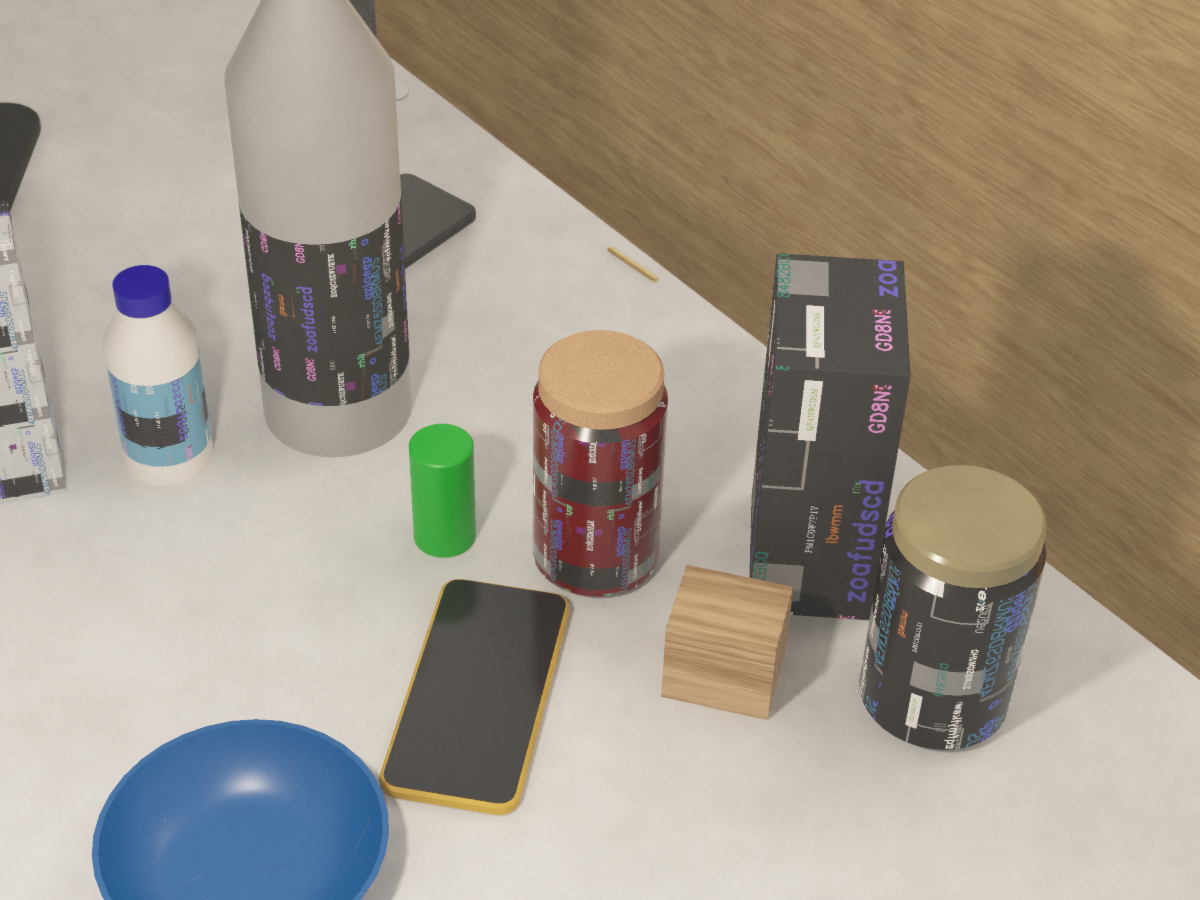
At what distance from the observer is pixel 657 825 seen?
1.007 m

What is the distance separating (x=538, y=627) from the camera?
3.573 ft

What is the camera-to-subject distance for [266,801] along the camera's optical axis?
100.6cm

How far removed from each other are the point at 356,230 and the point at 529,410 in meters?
0.188

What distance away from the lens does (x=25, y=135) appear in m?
1.404

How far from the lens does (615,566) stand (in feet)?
3.594

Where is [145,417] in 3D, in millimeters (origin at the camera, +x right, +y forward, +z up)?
(-252, 1136, 18)

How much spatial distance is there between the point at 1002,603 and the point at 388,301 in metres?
0.384

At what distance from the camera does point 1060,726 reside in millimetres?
1059

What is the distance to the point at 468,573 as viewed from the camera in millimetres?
1128

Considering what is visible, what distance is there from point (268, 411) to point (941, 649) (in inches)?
16.95

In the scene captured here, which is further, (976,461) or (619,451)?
(976,461)

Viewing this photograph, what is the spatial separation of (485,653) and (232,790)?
151mm

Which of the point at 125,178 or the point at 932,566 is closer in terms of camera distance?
the point at 932,566

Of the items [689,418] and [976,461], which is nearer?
[689,418]

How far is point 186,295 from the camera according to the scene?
1.298 metres

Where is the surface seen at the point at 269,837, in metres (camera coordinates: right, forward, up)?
(-0.160, 0.992, -0.187)

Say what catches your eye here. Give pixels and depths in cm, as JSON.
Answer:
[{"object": "cylinder", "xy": [443, 490], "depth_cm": 109.9}, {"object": "box", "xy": [829, 429], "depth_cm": 101.6}]
